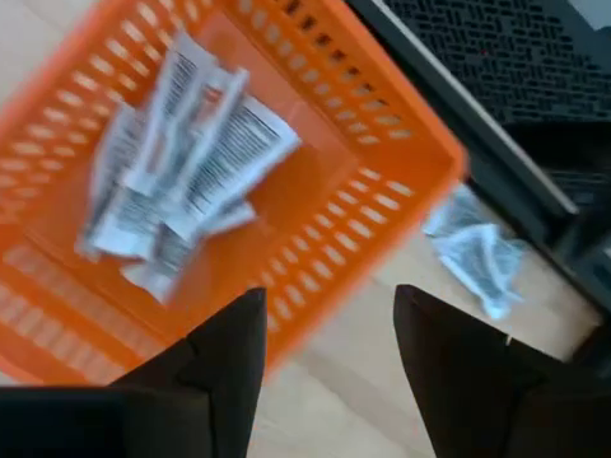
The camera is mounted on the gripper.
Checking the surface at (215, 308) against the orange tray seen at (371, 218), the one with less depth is the orange tray seen at (371, 218).
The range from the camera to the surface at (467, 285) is 21 cm.
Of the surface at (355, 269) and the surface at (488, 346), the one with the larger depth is the surface at (355, 269).
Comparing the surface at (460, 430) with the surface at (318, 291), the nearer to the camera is the surface at (460, 430).
